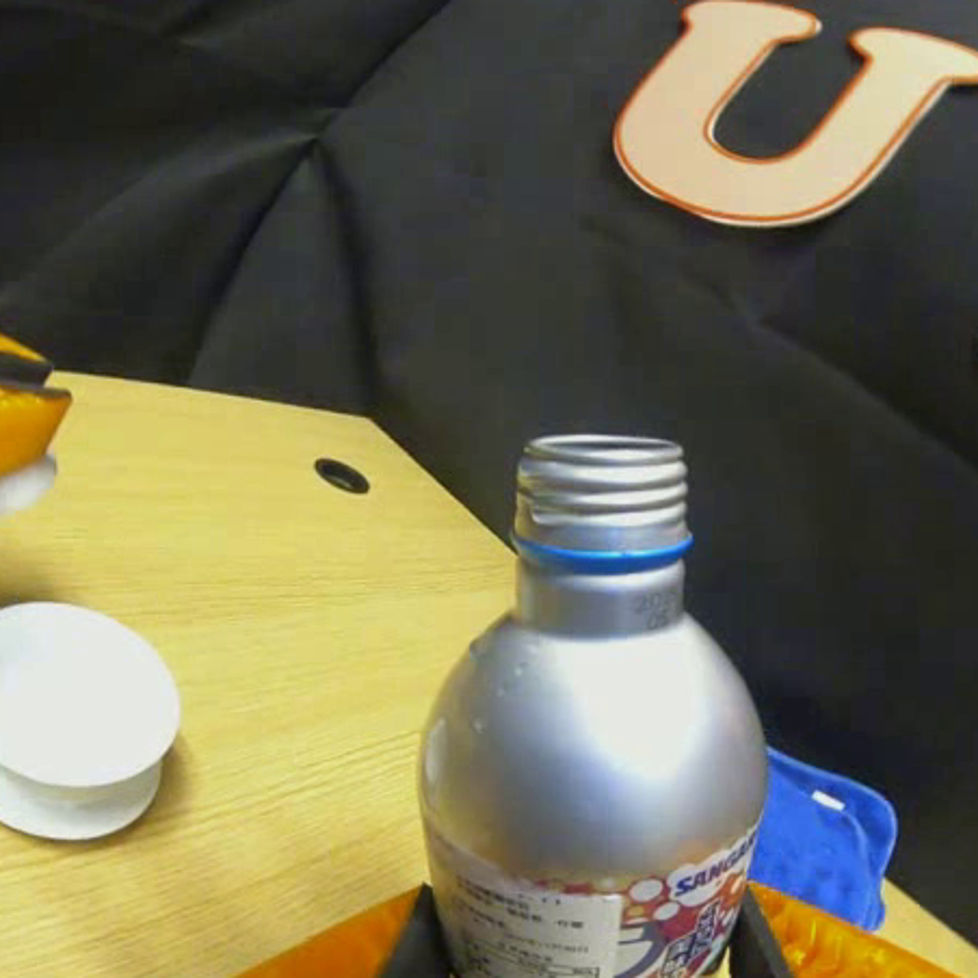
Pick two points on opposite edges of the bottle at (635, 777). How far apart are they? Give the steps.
True span ≈ 5.2 cm
Edges: (420, 777), (764, 777)
Span in pixels = 764 − 420 = 344 px
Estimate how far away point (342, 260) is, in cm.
62.4
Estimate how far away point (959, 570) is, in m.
0.407
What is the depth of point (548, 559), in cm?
9.2
